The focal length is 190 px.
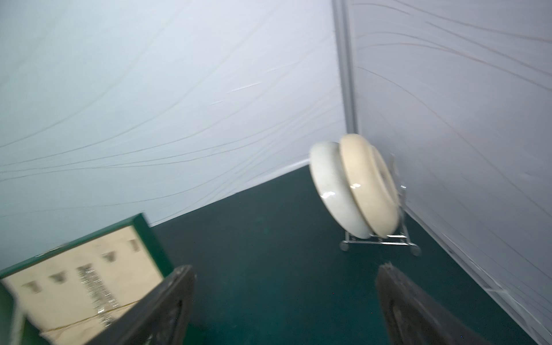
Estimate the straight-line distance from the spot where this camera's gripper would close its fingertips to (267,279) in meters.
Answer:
0.323

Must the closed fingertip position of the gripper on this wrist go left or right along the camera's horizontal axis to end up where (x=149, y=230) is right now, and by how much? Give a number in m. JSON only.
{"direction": "left", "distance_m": 0.207}

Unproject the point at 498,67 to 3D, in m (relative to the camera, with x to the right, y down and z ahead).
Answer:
(0.249, -0.109, 0.219)

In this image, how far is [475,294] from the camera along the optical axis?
11.17 inches

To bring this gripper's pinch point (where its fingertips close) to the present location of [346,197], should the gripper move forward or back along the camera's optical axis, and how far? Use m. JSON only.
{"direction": "forward", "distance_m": 0.207}

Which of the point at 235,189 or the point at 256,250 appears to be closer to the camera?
the point at 256,250

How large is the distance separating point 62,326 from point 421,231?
0.660 meters

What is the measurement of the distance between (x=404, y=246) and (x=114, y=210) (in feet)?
2.524

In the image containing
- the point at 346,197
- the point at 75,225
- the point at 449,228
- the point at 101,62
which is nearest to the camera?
the point at 346,197

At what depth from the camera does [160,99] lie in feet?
1.600

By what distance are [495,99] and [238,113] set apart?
0.488 m

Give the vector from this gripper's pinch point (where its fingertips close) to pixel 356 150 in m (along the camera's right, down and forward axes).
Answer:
(0.122, -0.078, 0.208)

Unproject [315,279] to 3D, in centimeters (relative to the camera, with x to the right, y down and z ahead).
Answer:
(6.8, 18.9, 35.8)

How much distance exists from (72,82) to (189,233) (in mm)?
424

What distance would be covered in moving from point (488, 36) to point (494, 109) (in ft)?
0.257

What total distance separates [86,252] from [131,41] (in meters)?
0.405

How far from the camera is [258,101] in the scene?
532 millimetres

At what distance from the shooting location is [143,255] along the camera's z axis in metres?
0.302

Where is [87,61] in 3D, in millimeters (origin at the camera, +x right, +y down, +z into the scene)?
(-420, -222, 425)

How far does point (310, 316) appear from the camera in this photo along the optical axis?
316mm

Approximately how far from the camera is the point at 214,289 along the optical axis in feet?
1.291

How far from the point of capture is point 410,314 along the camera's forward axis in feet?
0.241

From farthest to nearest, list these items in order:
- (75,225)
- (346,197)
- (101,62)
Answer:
(75,225) → (101,62) → (346,197)

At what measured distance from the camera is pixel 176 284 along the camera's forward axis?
8.3 centimetres

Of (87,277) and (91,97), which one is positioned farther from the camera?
(91,97)

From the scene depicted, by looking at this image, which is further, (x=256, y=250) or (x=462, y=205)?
(x=256, y=250)

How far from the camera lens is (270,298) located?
35.1cm
